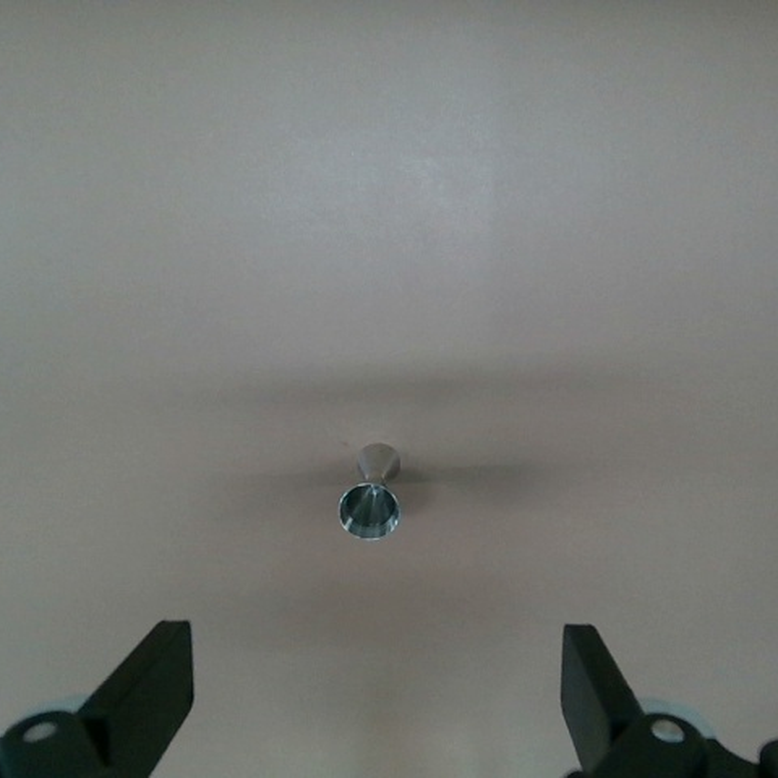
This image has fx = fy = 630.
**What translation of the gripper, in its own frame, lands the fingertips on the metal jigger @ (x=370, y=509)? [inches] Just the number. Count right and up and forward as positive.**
(-1.2, -2.3, 13.1)

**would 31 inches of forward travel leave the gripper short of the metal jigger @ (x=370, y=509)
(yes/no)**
no

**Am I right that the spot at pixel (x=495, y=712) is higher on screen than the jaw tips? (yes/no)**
no

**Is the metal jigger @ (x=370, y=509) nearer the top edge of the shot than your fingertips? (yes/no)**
yes

